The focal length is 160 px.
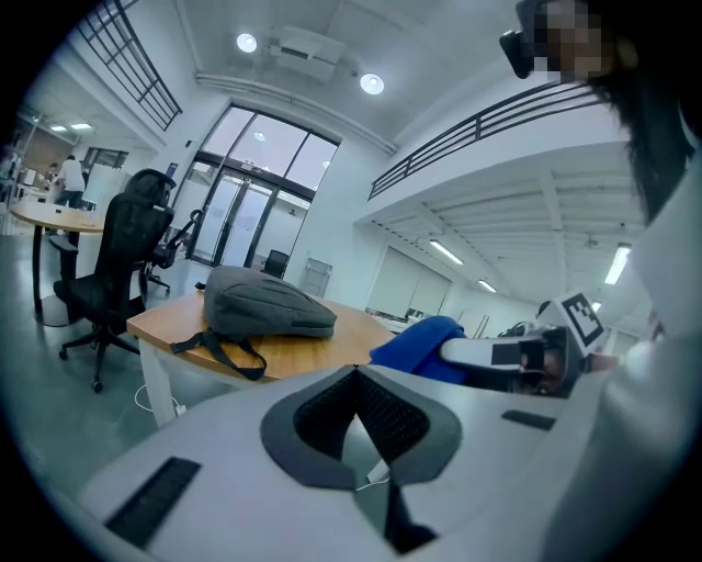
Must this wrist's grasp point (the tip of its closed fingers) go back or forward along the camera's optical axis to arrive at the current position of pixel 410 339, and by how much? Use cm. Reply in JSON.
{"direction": "forward", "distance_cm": 5.3}

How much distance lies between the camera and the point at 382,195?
3.18m

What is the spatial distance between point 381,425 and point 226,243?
4.78m

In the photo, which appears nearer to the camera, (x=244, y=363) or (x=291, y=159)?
(x=244, y=363)

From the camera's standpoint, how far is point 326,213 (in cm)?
396.7

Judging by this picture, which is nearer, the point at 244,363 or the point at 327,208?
the point at 244,363

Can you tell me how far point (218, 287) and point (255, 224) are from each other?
425.1 centimetres

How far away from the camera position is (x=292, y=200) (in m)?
3.92

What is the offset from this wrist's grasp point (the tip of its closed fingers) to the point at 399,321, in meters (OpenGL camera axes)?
(1.538, -1.255, -5.269)

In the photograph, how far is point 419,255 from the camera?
5.15 metres

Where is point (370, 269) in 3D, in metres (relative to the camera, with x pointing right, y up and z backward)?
(0.461, 0.352, -4.591)

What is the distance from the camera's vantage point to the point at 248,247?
3.70 metres

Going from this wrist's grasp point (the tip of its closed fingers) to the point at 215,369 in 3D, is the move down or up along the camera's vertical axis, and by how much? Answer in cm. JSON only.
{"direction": "down", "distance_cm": 11.7}

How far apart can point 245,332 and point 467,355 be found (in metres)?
0.42

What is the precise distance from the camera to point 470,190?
5.884ft

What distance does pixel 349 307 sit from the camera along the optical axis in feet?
4.56

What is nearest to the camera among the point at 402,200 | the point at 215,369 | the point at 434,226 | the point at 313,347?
the point at 215,369

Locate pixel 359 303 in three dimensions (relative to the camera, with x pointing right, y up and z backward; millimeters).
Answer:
(156, -600, -4607)

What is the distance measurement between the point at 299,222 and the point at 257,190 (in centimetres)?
140.4

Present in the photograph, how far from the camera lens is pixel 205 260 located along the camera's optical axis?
3.34 metres

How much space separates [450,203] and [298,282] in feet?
11.69

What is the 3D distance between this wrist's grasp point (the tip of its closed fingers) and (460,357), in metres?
0.10

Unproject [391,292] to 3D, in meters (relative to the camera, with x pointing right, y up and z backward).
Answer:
(1.167, -0.327, -5.101)

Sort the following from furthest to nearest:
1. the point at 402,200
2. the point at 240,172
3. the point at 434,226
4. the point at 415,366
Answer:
the point at 240,172
the point at 434,226
the point at 402,200
the point at 415,366

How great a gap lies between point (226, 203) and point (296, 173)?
6.429ft

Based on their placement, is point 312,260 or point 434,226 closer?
point 434,226

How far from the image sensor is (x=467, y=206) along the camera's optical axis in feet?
7.05
